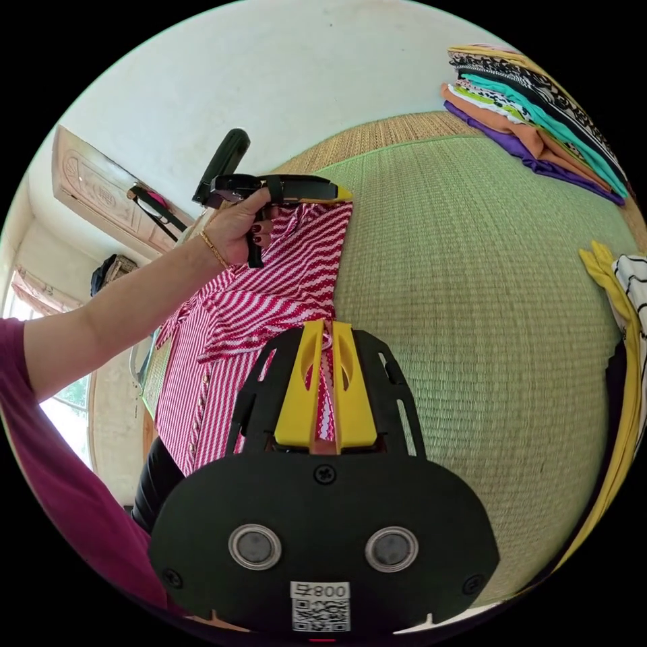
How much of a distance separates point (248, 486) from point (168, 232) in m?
1.338

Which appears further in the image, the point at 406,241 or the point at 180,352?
the point at 180,352

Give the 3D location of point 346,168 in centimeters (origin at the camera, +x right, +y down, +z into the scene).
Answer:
(4.6, -37.1, 34.7)

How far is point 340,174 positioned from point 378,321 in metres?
0.371

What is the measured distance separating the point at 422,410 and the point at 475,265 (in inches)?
6.53

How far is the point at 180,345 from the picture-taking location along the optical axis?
493mm

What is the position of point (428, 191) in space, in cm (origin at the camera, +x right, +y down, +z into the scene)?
(15.9, -21.4, 22.4)

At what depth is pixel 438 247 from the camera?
7.75 inches

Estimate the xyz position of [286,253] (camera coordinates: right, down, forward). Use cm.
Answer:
(-7.1, -13.5, 32.0)

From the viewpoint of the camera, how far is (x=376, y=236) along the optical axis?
0.813 ft

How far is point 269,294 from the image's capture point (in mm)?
312

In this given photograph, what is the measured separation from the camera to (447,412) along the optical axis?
144mm

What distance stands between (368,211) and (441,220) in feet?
0.386

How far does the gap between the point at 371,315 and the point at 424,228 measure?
14.1cm

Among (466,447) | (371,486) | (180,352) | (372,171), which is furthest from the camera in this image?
(180,352)

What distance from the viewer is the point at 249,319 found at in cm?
30.7

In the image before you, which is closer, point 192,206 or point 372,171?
point 372,171

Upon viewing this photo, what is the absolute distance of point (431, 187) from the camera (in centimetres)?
22.3

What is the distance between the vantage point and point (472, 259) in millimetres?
171

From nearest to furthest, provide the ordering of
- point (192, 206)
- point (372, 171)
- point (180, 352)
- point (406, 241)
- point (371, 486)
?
1. point (371, 486)
2. point (406, 241)
3. point (372, 171)
4. point (180, 352)
5. point (192, 206)

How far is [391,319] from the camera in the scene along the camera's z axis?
0.201 m

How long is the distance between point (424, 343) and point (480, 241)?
148 millimetres

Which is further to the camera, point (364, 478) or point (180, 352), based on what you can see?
point (180, 352)
